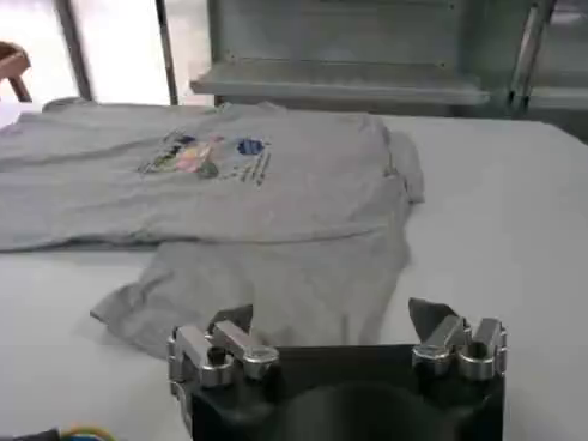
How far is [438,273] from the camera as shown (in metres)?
0.30

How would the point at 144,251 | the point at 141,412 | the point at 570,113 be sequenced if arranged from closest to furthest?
1. the point at 141,412
2. the point at 144,251
3. the point at 570,113

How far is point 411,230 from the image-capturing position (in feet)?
1.16

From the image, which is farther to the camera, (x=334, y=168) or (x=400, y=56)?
(x=400, y=56)

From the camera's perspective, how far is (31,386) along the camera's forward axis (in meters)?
0.22

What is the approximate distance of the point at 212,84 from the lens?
3.993 feet

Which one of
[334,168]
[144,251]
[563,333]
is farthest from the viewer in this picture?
[334,168]

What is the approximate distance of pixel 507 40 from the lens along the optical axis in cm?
132.6

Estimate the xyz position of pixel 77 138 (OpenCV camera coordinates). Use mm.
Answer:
(-298, -113, 572)

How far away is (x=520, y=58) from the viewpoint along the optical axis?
100.9 centimetres

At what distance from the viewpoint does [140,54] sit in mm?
1810

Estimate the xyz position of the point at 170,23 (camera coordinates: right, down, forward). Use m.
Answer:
(-0.514, -0.826, 1.717)

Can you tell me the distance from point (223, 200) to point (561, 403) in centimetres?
31.9

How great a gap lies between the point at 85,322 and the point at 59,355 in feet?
0.09

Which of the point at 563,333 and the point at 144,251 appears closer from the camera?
the point at 563,333

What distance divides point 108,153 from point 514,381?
49.9cm

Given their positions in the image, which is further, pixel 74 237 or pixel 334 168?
pixel 334 168

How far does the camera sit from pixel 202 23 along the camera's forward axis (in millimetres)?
1695

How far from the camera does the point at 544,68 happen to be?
1436 mm

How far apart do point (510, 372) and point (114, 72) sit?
80.37 inches

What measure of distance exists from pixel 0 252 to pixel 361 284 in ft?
0.94

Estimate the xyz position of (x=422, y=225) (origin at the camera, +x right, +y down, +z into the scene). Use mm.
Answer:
(119, 5, 360)

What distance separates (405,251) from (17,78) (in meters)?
1.77
